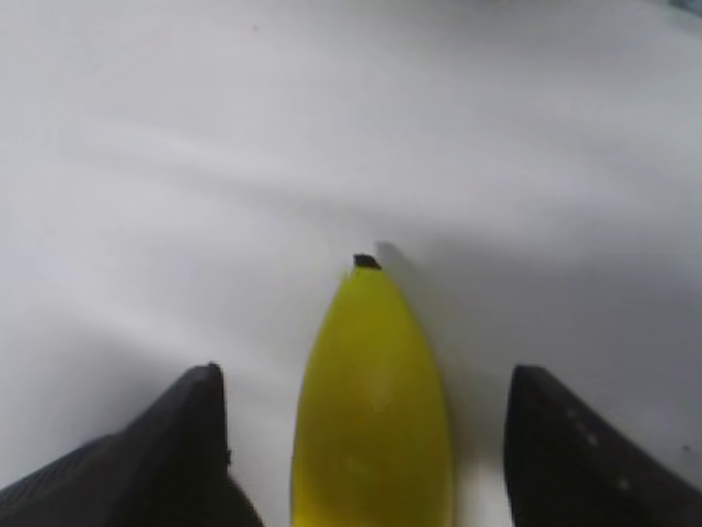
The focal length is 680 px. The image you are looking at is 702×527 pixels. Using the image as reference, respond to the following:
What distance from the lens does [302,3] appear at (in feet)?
0.52

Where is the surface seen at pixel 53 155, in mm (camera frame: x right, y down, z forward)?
(-82, -30, 186)

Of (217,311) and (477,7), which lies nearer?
(477,7)

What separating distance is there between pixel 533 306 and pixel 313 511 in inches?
2.47

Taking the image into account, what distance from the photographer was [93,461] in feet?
0.29

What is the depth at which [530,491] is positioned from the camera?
107mm

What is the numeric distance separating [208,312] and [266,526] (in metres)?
0.06

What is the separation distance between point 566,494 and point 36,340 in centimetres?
15.7

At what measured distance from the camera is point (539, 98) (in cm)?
14.4

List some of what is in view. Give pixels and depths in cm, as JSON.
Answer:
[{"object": "banana", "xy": [374, 444], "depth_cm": 13.3}]

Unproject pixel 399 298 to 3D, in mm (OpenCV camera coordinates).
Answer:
(11, 8, 149)

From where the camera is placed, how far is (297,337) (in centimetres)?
16.9

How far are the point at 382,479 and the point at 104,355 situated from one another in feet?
0.31

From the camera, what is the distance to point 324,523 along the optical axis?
0.13 metres

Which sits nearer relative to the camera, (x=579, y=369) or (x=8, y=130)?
(x=579, y=369)

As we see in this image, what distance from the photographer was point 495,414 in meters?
0.16

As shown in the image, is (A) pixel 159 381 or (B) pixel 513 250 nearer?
(B) pixel 513 250

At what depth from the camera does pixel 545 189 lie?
0.15 m
